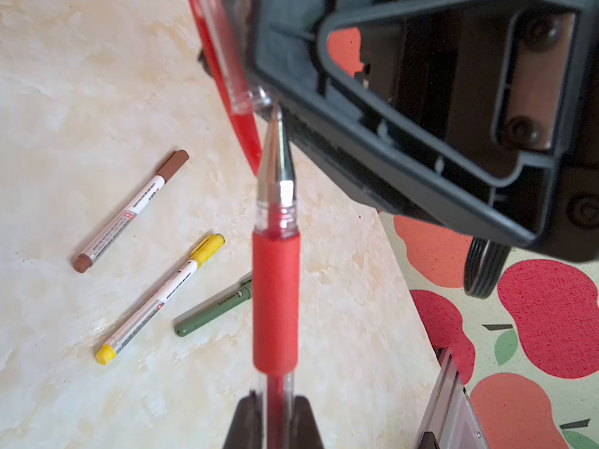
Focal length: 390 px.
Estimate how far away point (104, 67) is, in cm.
33.7
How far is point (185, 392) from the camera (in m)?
0.287
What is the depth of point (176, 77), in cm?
40.4
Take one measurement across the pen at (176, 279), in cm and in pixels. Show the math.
Physical span ≈ 13.8 cm
Endpoints: (98, 361), (219, 234)
Span in the image = √((219 - 98)² + (361 - 234)²) = 175 px
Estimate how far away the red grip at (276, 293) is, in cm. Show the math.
Physical span ≈ 2.8 cm
Endpoints: (276, 239), (276, 376)
Span in the image = 376 - 239 = 137 px
Depth = focal length × physical span / span in the image = 390 × 2.8 / 137 = 8.0 cm
